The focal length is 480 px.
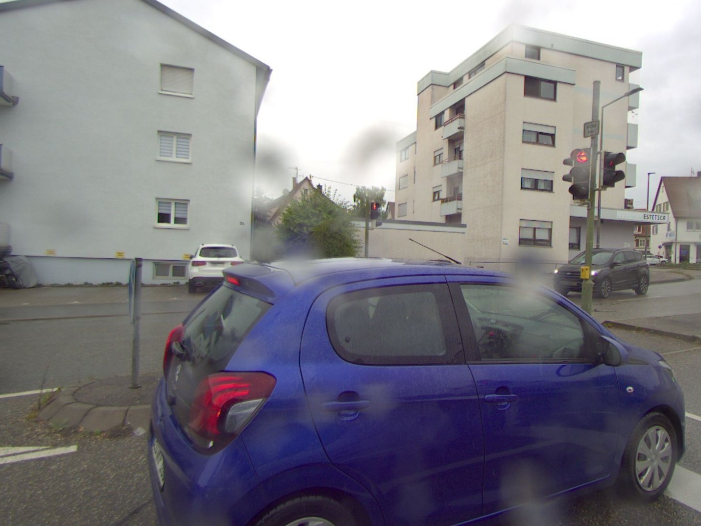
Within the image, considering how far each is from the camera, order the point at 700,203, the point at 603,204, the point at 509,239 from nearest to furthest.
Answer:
the point at 509,239 < the point at 603,204 < the point at 700,203

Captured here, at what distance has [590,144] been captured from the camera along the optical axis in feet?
25.3

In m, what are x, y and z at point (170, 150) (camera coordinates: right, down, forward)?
(-7.39, -4.45, 20.37)

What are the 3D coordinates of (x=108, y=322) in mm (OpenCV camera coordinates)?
(-9431, 2240, 19672)

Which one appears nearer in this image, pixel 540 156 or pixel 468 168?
pixel 540 156

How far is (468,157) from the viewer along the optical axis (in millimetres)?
32571

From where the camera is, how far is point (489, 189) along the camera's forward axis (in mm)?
29745

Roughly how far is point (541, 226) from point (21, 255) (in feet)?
87.4

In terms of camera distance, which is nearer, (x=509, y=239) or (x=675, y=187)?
(x=509, y=239)

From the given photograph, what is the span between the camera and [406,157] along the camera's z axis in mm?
48510

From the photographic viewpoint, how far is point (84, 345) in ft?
64.0

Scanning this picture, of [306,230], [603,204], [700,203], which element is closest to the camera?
[306,230]

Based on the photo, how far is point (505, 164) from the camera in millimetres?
28722

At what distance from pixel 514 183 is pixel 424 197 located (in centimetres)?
1114

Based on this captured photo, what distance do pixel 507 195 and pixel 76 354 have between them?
2340cm

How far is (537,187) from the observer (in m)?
29.3

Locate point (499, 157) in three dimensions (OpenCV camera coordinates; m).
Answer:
(9.08, -6.19, 28.69)

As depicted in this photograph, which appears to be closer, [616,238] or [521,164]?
[521,164]

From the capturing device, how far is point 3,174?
18.4 metres

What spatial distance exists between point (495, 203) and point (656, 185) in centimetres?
5725

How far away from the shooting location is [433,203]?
37.5 metres

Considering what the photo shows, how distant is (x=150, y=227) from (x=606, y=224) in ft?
96.0

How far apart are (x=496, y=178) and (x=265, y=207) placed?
40.4 metres
